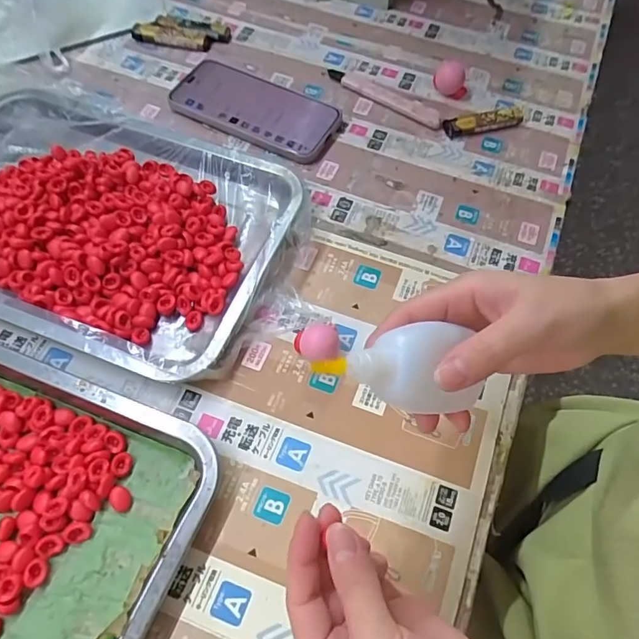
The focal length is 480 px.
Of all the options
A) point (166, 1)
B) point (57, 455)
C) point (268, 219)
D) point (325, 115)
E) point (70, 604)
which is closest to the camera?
point (70, 604)

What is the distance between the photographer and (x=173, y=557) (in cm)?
27.9

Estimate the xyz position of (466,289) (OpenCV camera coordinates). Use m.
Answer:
(0.073, -0.015, 0.236)

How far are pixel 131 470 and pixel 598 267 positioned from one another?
4.415ft

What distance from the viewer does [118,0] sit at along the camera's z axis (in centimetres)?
60.4

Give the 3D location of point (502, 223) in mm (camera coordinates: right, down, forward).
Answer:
(164, -85, 424)

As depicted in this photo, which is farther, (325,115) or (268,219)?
(325,115)

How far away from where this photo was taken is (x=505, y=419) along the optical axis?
33.6 cm

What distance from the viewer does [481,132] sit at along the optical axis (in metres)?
0.476

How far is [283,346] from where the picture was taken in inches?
14.42

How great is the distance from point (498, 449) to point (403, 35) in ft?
1.573

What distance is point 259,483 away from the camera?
318mm

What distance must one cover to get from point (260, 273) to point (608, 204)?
141.6 cm

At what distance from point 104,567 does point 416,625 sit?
0.631ft

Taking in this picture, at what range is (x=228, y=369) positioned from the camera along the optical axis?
0.348 metres

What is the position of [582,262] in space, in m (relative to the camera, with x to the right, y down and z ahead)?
(0.725, -0.156, 1.297)

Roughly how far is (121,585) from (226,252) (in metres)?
0.243

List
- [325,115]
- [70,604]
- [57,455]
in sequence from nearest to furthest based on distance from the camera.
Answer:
[70,604] < [57,455] < [325,115]

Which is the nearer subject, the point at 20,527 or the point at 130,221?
the point at 20,527

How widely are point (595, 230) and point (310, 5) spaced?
1.125 metres

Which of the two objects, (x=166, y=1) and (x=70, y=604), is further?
(x=166, y=1)

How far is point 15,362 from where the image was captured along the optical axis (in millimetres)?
344

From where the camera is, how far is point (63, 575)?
0.292m
